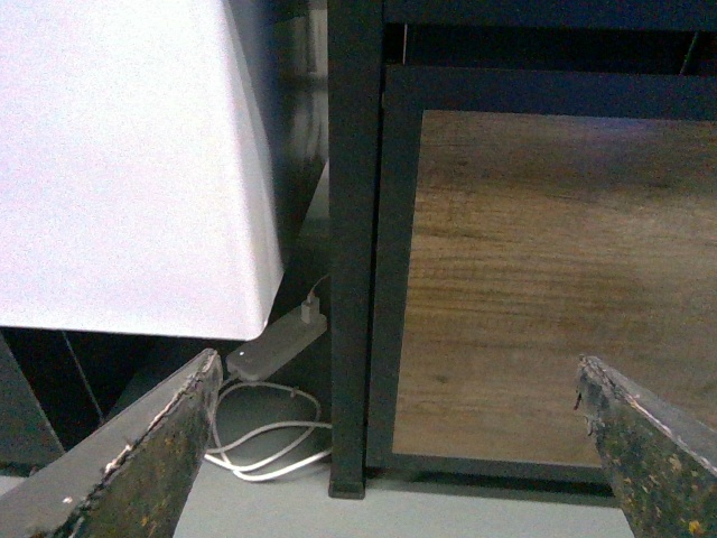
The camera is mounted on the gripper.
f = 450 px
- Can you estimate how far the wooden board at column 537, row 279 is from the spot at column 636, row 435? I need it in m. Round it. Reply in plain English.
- Close to 0.33 m.
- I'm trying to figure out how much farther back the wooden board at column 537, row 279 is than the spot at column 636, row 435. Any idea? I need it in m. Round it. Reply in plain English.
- Something like 0.31 m.
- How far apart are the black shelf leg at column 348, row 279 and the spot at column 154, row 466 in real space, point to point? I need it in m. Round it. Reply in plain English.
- The distance is about 0.33 m.
